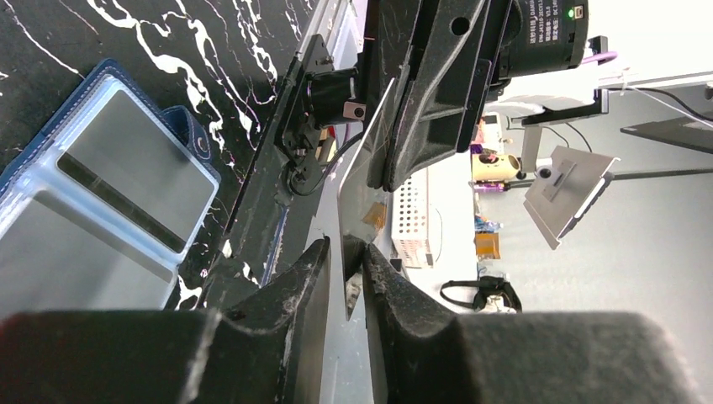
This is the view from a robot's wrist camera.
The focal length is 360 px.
Q: the camera and point <673, 83> more than 300 mm apart?
A: Yep.
Q: Could you figure out which of point <118, 191> and point <688, 261> is farther away?
A: Point <688, 261>.
Q: Depth reading at point <499, 194>? Give it in mm.
A: Approximately 2923 mm.
Q: Depth reading at point <290, 88>? Give it in mm.
A: Approximately 401 mm.
Q: the depth at point <490, 185>? Give it in mm.
A: Approximately 2949 mm.
Q: Range to point <271, 114>? Give it in mm.
A: Approximately 362 mm.
